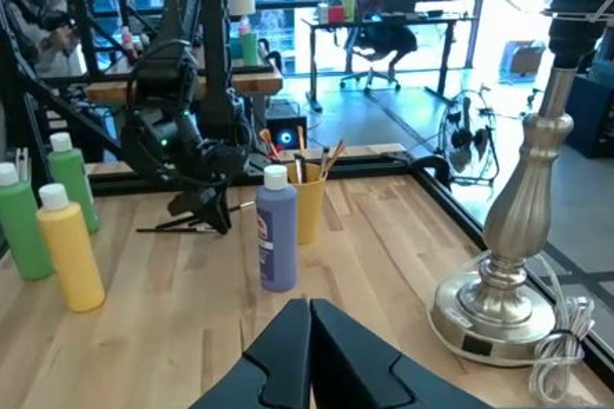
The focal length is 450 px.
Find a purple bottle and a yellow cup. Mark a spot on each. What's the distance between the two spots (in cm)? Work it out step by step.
Purple bottle: pixel (278, 198), depth ≈ 52.4 cm
Yellow cup: pixel (311, 188), depth ≈ 64.0 cm
Difference across the image ≈ 5.5 cm
Depth difference = 64.0 − 52.4 = 11.6 cm
Straight-line distance = √(difference across the image² + depth difference²) = √(5.5² + 11.6²) = 12.8 cm
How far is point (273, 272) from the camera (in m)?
0.583
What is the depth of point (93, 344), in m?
0.519
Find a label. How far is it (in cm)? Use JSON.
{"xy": [266, 228], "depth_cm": 55.1}
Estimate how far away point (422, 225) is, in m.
0.727
